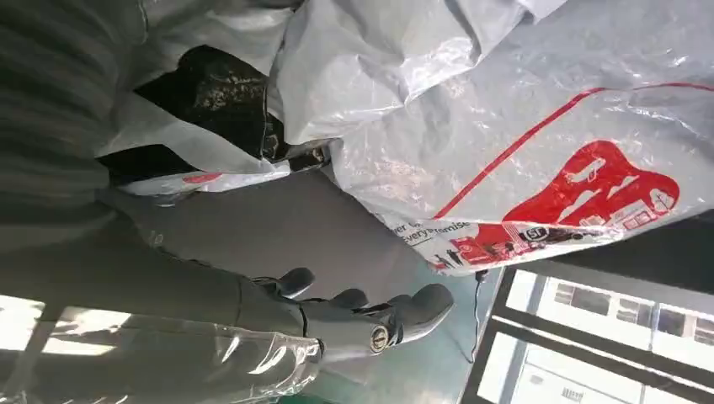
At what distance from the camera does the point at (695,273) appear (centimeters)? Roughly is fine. 22 centimeters
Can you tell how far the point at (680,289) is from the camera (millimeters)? 219 millimeters
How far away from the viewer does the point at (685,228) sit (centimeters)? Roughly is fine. 23 centimeters
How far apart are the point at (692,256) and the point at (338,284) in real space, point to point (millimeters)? 230 millimeters
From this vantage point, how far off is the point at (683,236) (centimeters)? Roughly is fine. 23 centimeters
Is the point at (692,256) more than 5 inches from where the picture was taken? yes
